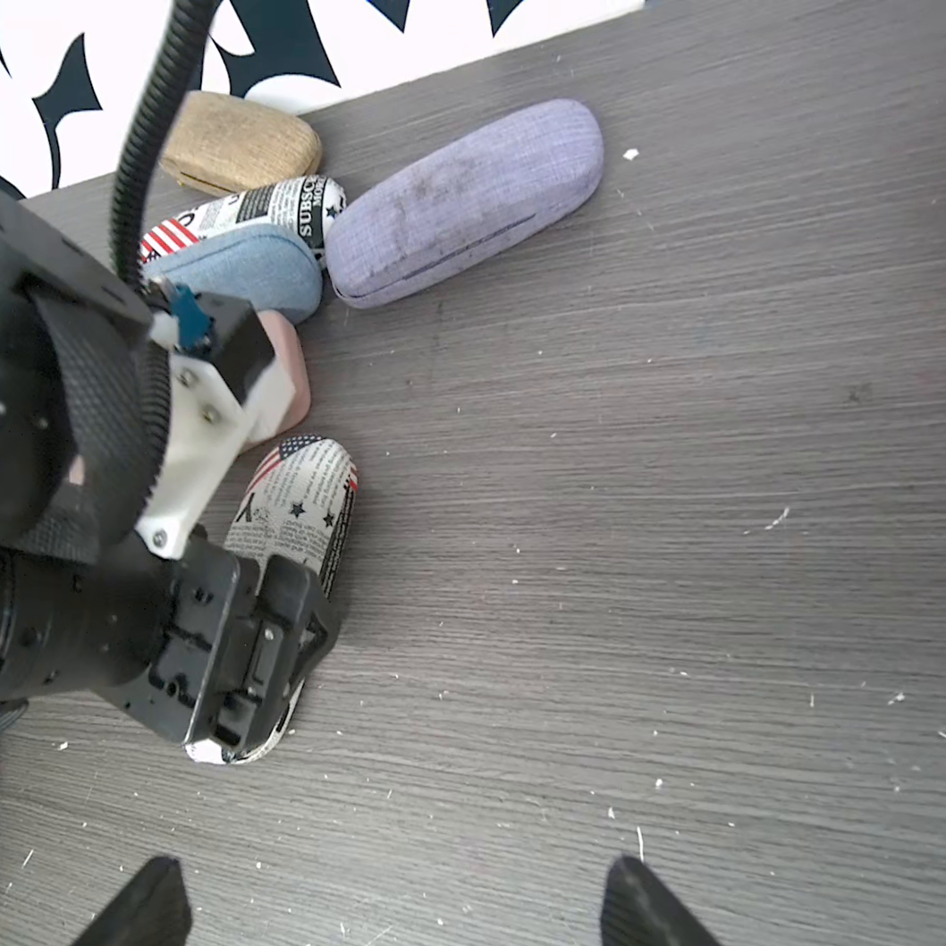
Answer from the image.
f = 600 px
L/R offset from the jaws to the lilac case located at 484,191 = 4.0cm to the right
the lilac case located at 484,191 along-axis offset from the fingertips = 29.5cm
the lilac case located at 484,191 vertical offset from gripper line, gripper frame = 10.1cm up
